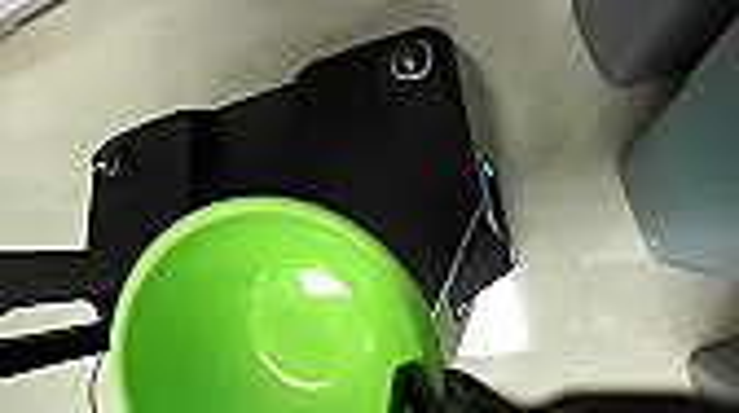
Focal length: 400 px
(1) Please tell me the depth of the spot at pixel (266, 309) as seen from the camera. Measure in inches.
Solution: 7.1
(2) Let me know the depth of the spot at pixel (288, 327). Measure in inches.
Solution: 7.0
(3) At what distance from the camera does the spot at pixel (516, 177) appear, in inches?
Solution: 27.7
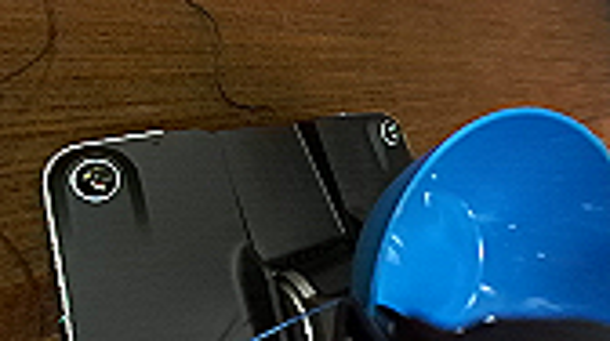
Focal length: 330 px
(4) Please tell me the depth of the spot at pixel (270, 310) as seen from the camera. Measure in inches.
Solution: 16.8
(5) Let me know the depth of the spot at pixel (306, 125). Measure in inches.
Solution: 25.1
(6) At what distance from the camera does the spot at pixel (317, 110) appear, in inches?
Solution: 38.6
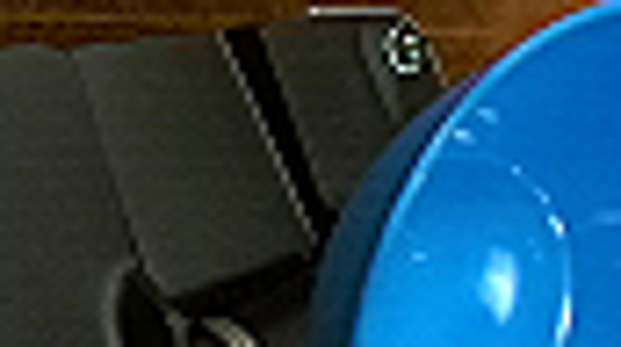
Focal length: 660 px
(7) Please tell me the depth of the spot at pixel (133, 191) as seen from the camera. Measure in inches.
Solution: 21.4
(8) Let me know the depth of the spot at pixel (18, 227). Measure in inches.
Solution: 17.8
(9) At what distance from the camera does the spot at pixel (342, 39) appear, in inches?
Solution: 27.1
